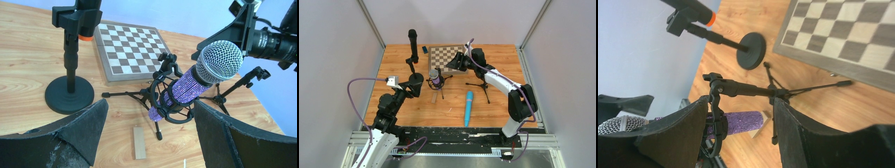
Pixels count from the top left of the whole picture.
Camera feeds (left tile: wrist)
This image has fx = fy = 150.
The nearer to the camera, of the spot at column 268, row 116 and the shock mount near column 171, row 101, is the shock mount near column 171, row 101.
In the real scene, the spot at column 182, row 132 and the shock mount near column 171, row 101 are separated by 226mm, point to point.
The distance from the spot at column 8, row 37 to the spot at column 268, row 116 is 994mm.
